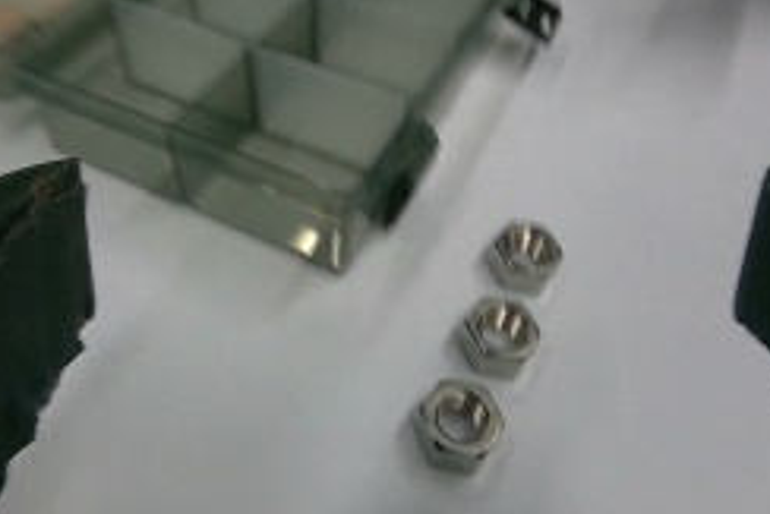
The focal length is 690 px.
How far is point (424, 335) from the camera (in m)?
0.214
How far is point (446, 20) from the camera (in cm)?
31.6
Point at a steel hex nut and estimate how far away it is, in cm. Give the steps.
Pixel: (525, 253)
Edges: (498, 283), (547, 234)
Apparent span = sqrt((547 - 498)^2 + (283 - 234)^2) = 69 px
Actual span ≈ 2.4 cm
Depth = focal length * actual span / apparent span = 690 * 2.4 / 69 = 24.0 cm
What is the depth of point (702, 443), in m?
0.195
